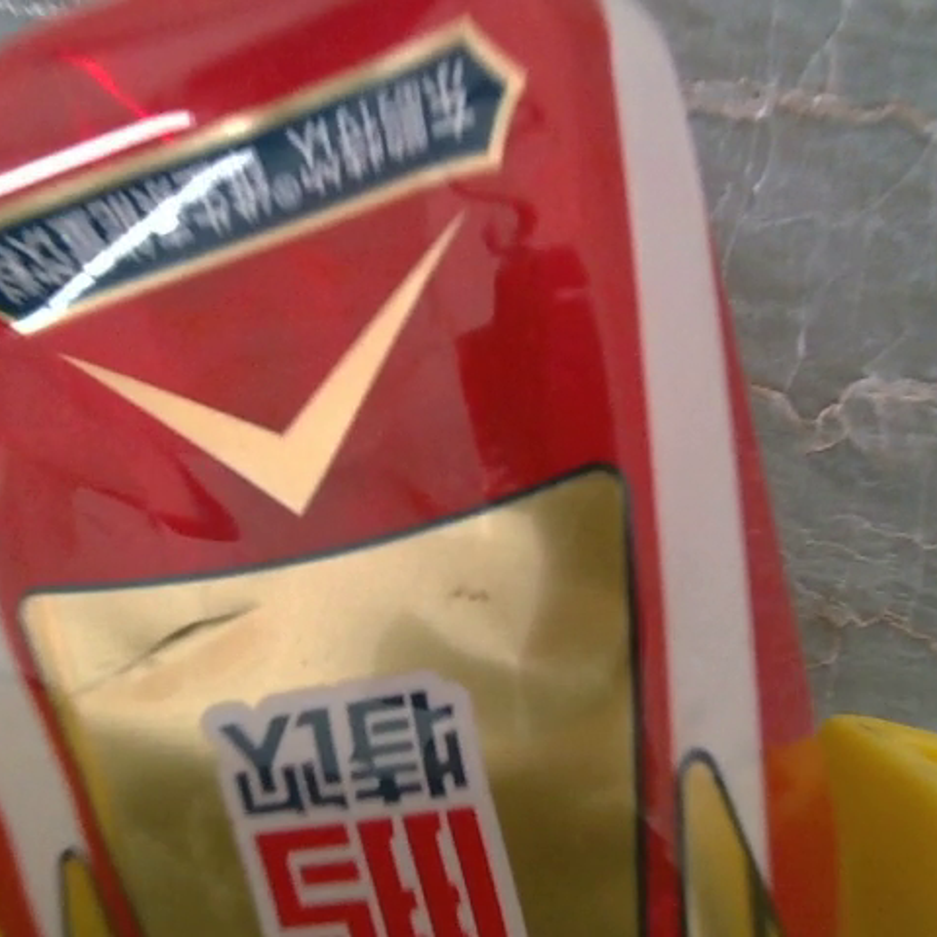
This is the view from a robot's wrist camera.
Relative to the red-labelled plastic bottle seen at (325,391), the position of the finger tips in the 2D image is lower.
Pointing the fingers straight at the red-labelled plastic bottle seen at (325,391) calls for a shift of 1 centimetre left and 6 centimetres up.
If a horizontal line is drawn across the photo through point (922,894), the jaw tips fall above it.
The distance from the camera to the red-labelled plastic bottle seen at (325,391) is 5 centimetres.
